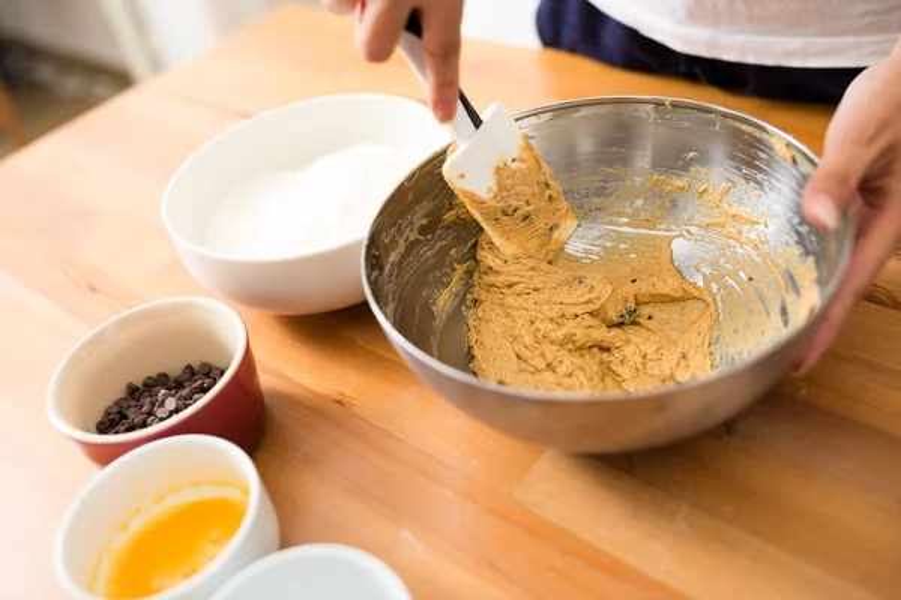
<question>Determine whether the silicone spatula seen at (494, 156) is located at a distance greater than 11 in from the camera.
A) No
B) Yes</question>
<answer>B</answer>
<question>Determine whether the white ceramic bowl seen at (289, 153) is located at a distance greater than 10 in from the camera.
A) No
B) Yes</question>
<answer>B</answer>
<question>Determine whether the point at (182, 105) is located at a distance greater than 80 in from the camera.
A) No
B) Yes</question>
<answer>A</answer>
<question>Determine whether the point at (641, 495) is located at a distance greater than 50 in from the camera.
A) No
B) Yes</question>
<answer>A</answer>
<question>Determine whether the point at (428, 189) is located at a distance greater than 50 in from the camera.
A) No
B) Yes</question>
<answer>A</answer>
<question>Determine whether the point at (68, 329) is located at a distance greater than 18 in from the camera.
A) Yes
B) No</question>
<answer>A</answer>
